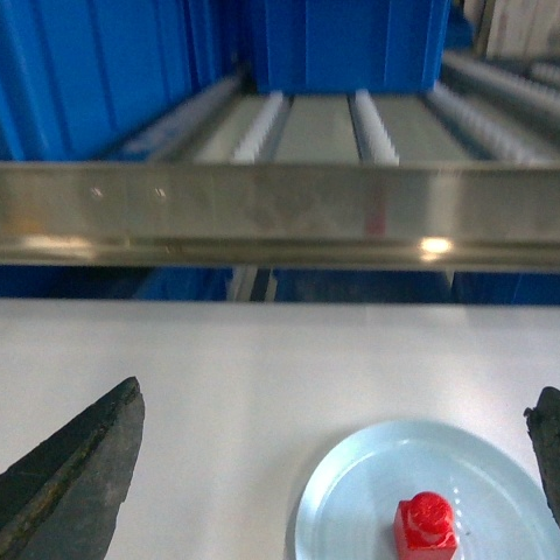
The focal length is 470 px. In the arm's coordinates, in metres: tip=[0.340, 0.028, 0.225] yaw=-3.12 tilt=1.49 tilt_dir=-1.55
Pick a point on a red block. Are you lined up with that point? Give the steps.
Red block: pixel (426, 525)
Going straight down, the gripper lands: below the image
Gap right in the image ≈ 0.067 m
Gap up in the image ≈ 0.089 m
Image right, in the arm's axes = (cos(yaw), sin(yaw)) = (cos(-3.12), sin(-3.12)) = (-1.000, -0.022)
Image up, in the arm's axes = (-sin(yaw), cos(yaw)) = (0.022, -1.000)
Move = gap right × image right + gap up × image up = 0.067 × (-1.000, -0.022) + 0.089 × (0.022, -1.000) = (-0.065, -0.090) m
New position = tip + move = (0.340, 0.028) + (-0.065, -0.090) = (0.275, -0.062) m
Length of the move = √((-0.065)² + (-0.090)²) = 0.111 m
Lined up (within 0.02 m)? 0.111 ≥ 0.02, so no
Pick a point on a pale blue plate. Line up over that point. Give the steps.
Pale blue plate: pixel (347, 513)
Going straight down, the gripper lands: below the image
Gap right in the image ≈ 0.022 m
Gap up in the image ≈ 0.118 m
Image right, in the arm's axes = (cos(yaw), sin(yaw)) = (cos(-3.12), sin(-3.12)) = (-1.000, -0.022)
Image up, in the arm's axes = (-sin(yaw), cos(yaw)) = (0.022, -1.000)
Move = gap right × image right + gap up × image up = 0.022 × (-1.000, -0.022) + 0.118 × (0.022, -1.000) = (-0.019, -0.118) m
New position = tip + move = (0.340, 0.028) + (-0.019, -0.118) = (0.321, -0.090) m
Length of the move = √((-0.019)² + (-0.118)²) = 0.120 m
Lined up already (within 0.02 m)? 0.120 ≥ 0.02, so no
